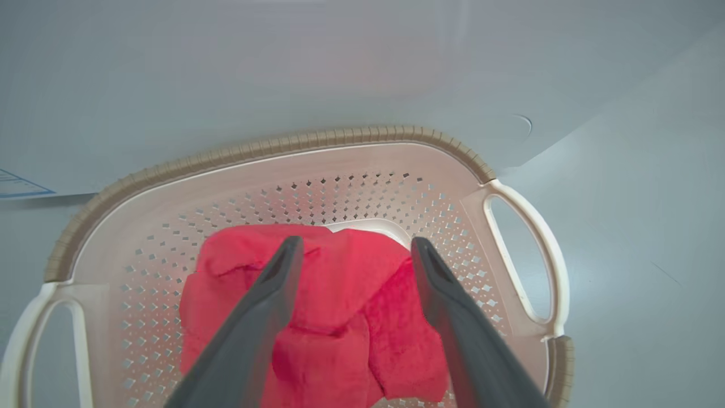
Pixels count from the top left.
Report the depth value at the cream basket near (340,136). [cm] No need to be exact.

roughly 21 centimeters

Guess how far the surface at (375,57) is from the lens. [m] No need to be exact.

roughly 0.17 meters

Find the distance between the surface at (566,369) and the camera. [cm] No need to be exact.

roughly 15 centimeters

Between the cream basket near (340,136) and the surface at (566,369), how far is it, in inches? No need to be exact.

roughly 8 inches

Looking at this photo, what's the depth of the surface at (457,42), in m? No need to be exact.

roughly 0.16 meters

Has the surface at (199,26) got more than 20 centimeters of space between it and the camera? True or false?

false

